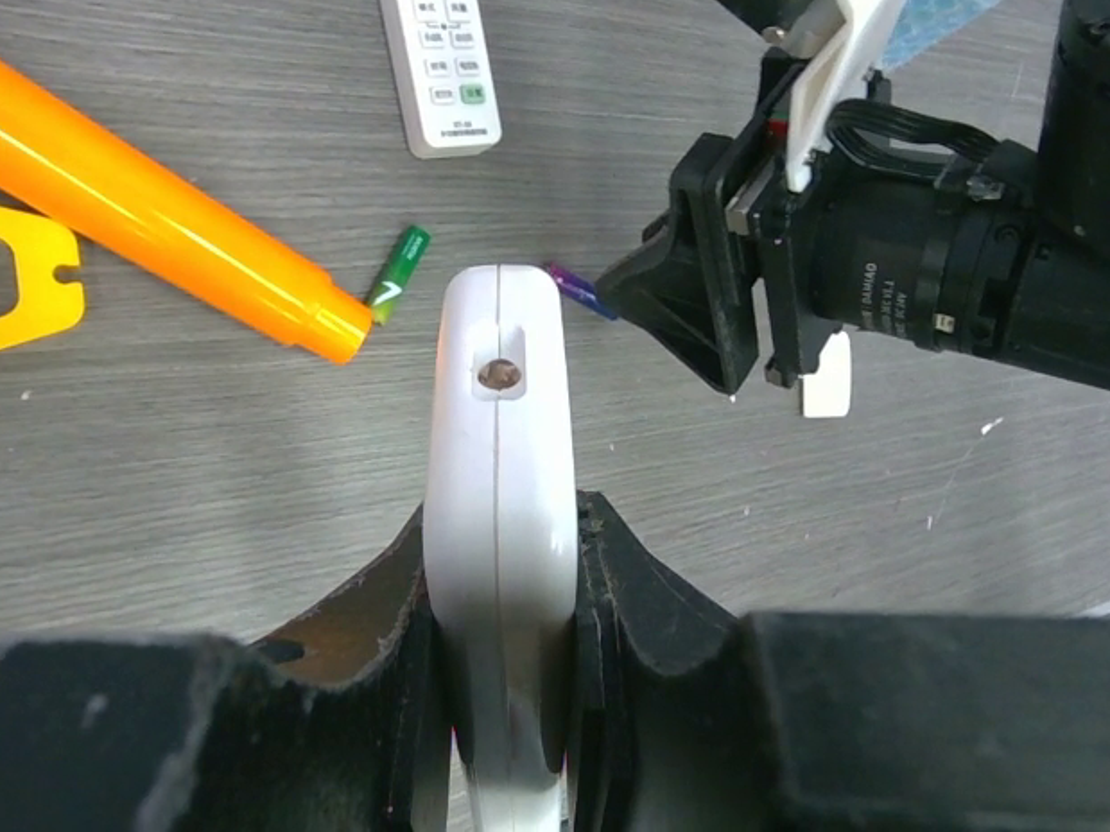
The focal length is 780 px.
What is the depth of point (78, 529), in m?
0.266
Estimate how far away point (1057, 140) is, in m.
0.174
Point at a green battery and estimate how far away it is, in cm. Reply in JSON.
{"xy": [411, 248], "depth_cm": 31.3}
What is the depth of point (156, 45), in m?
0.276
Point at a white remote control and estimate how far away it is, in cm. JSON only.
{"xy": [433, 24], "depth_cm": 30.5}
